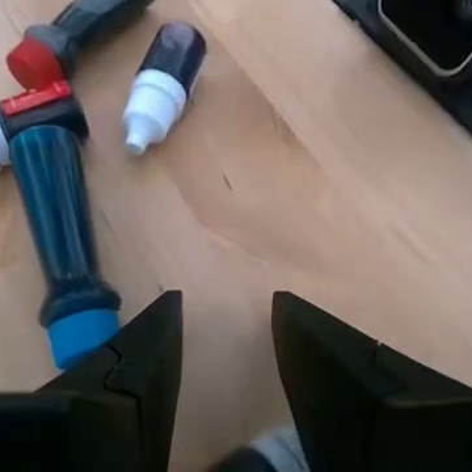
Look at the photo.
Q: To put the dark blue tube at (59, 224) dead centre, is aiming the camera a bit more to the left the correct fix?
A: Yes
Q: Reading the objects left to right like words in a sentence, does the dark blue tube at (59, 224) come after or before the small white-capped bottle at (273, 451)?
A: Before
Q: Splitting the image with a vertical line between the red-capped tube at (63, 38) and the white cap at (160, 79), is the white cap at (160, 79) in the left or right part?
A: Right
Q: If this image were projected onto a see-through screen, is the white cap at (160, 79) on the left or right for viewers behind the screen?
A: Right
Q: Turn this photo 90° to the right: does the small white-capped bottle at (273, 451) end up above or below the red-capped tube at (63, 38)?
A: Below
